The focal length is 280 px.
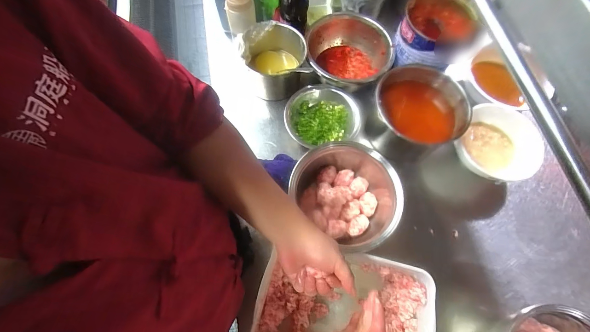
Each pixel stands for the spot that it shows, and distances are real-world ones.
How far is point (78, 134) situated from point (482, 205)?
75.1 centimetres

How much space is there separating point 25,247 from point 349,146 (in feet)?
1.654

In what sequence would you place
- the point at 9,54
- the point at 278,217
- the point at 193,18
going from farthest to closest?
1. the point at 193,18
2. the point at 278,217
3. the point at 9,54

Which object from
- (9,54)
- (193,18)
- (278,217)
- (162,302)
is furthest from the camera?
(193,18)

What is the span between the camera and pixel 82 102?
0.202 m

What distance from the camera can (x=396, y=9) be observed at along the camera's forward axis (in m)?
0.889

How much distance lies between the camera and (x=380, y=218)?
0.604 m

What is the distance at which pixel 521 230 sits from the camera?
62.0cm

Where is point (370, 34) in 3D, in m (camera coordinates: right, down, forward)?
(0.192, -0.335, 0.722)

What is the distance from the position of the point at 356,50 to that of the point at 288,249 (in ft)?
1.909

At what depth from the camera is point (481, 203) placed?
656 millimetres

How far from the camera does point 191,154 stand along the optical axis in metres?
0.340

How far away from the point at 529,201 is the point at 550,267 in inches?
5.57

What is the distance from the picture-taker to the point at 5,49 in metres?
0.159

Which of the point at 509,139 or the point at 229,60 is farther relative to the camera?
the point at 229,60

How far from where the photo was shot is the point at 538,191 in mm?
648

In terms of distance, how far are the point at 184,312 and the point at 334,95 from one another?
1.827 feet

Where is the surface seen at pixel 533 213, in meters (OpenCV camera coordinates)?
(0.534, 0.107, 0.634)

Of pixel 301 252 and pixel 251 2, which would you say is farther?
pixel 251 2

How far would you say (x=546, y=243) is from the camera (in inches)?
23.99

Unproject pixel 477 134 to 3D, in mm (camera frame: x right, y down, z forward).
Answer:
(417, -73, 649)

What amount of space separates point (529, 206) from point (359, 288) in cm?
43.2
